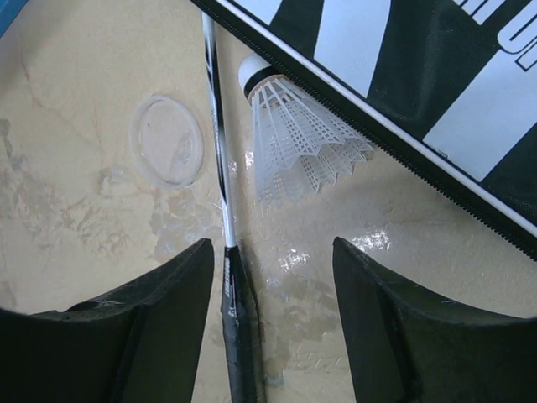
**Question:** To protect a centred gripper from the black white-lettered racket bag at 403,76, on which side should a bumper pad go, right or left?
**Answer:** right

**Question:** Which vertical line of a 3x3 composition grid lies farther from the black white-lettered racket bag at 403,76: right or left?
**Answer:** left

